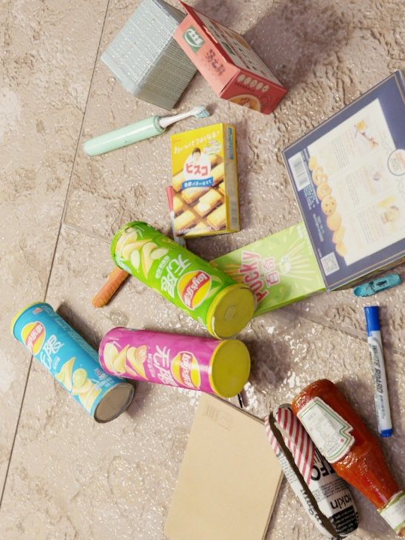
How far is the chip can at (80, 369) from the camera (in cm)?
100.2
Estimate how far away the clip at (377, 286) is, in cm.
77.1
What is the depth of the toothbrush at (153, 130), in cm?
96.5
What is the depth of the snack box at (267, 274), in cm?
84.6
